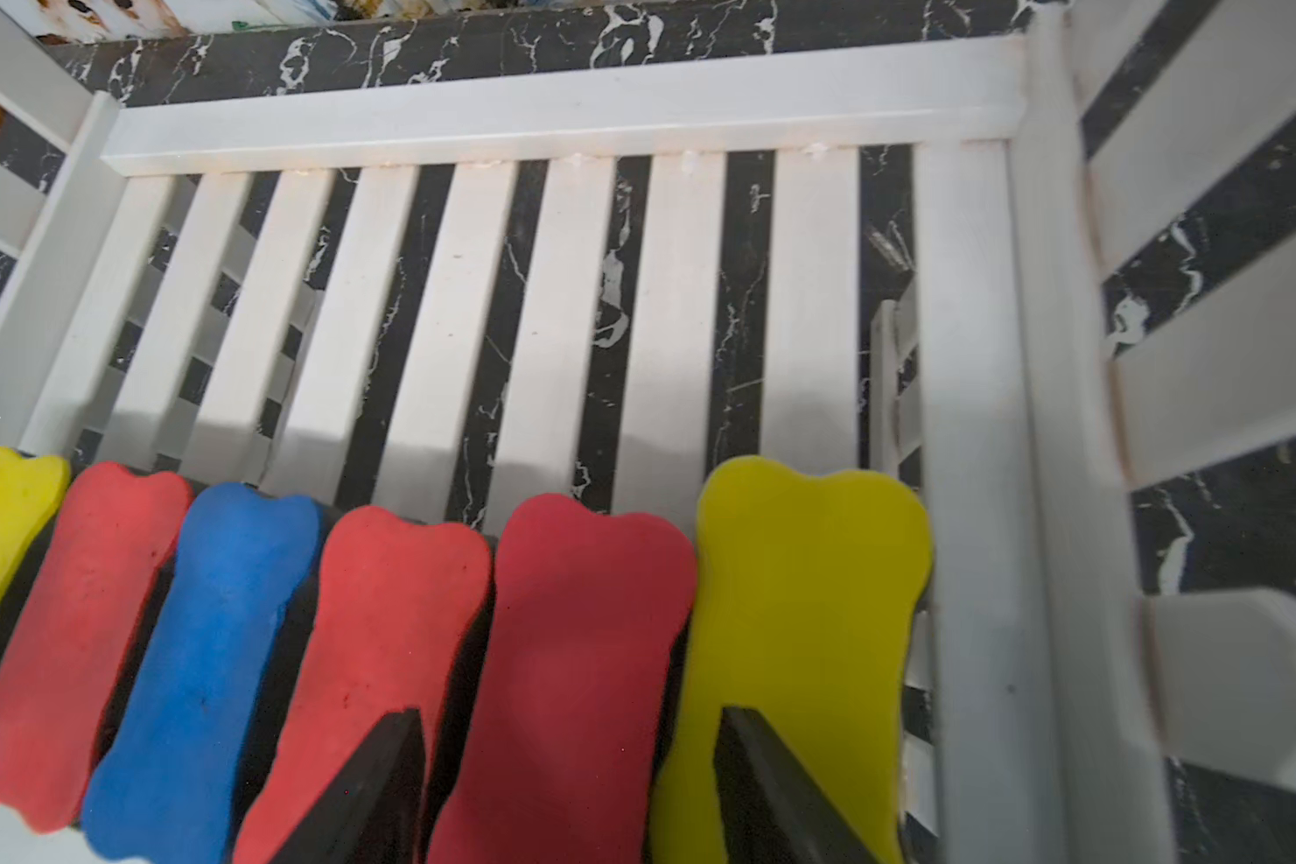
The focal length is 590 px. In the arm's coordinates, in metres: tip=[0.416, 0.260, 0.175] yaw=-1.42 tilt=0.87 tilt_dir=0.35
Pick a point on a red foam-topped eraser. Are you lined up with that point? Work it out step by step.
Red foam-topped eraser: pixel (575, 600)
Spot straight below the gripper: (578, 737)
Gap right in the picture ~ -0.001 m
Gap up in the picture ~ 0.020 m
Picture right, in the arm's axes = (cos(yaw), sin(yaw)) = (cos(-1.42), sin(-1.42)) = (0.150, -0.989)
Picture up, in the arm's axes = (-sin(yaw), cos(yaw)) = (0.989, 0.150)
Move = gap right * picture right + gap up * picture up = -0.001 * (0.150, -0.989) + 0.020 * (0.989, 0.150) = (0.020, 0.004) m
Target = tip + move = (0.416, 0.260) + (0.020, 0.004) = (0.436, 0.264) m
Distance to move = sqrt(0.020**2 + 0.004**2) = 0.02040 m
Lined up (within 0.02 m)? 0.02040 >= 0.02, so no
